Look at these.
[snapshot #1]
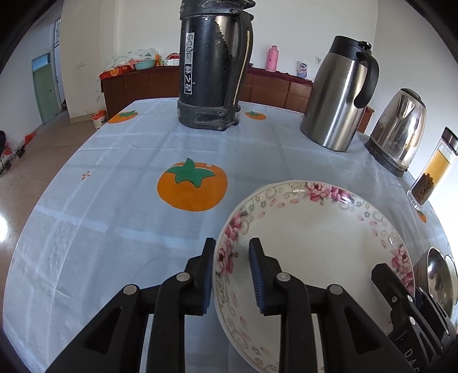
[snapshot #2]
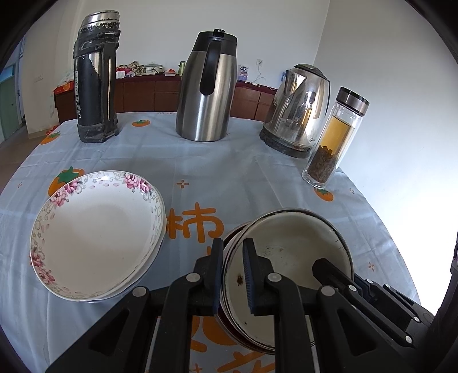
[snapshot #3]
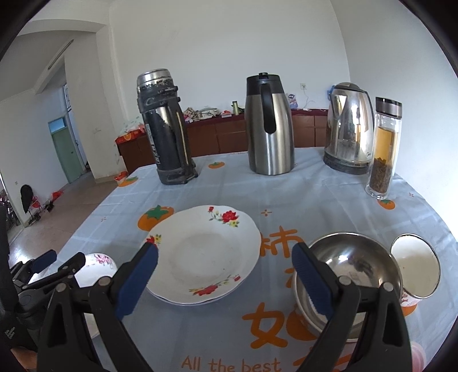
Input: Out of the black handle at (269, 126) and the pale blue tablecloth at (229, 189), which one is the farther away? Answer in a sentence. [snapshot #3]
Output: That would be the pale blue tablecloth.
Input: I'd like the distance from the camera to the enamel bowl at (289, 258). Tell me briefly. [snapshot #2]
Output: About 0.144 m from the camera.
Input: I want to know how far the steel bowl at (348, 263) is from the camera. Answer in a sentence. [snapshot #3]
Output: I'd say 0.151 m.
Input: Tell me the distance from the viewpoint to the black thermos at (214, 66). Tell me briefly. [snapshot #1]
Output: 0.232 m from the camera.
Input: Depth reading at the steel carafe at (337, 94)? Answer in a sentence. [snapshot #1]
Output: That's 0.256 m.
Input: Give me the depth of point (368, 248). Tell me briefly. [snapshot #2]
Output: Maybe 0.249 m.
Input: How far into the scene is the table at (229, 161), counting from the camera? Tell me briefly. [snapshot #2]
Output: 0.348 m.
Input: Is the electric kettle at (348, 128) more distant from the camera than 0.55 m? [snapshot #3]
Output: Nope
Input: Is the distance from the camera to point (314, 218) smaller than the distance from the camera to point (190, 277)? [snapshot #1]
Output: Nope
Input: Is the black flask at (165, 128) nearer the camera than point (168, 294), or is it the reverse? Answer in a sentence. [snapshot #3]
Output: That would be point (168, 294).
